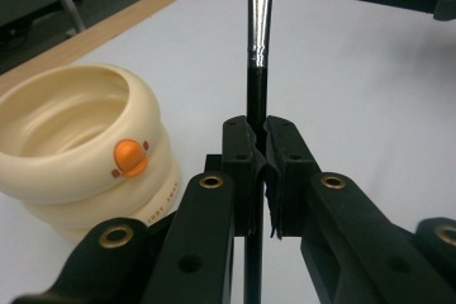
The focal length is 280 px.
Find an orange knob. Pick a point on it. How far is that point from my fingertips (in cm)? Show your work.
Where the fingertips would meet: at (263, 167), depth ≈ 11.2 cm
Orange knob: at (131, 157), depth ≈ 14.6 cm
Forward = object depth − fingertip depth = 14.6 − 11.2 = 3.4 cm
Right of the fingertips ≈ -6.7 cm
Down from the fingertips ≈ -0.3 cm
Distance = √(forward² + right² + down²) = √(3.4² + (-6.7)² + (-0.3)²) = 7.5 cm
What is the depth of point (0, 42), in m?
1.70
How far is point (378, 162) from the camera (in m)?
0.25
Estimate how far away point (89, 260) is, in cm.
5.4
